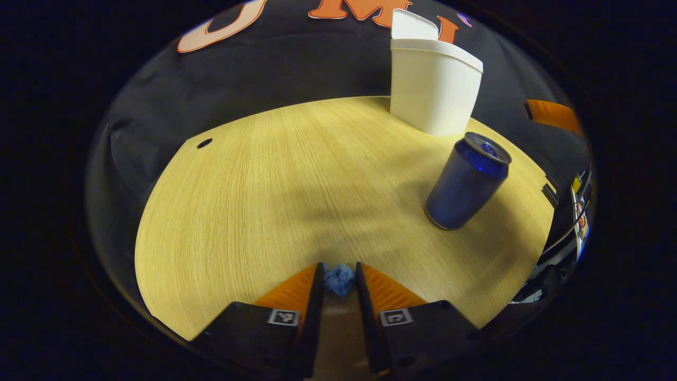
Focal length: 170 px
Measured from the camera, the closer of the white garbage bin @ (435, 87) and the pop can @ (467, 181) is the pop can.
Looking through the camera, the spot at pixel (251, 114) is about 45.0 centimetres away.
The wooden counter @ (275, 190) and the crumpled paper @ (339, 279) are 15.6 centimetres apart.
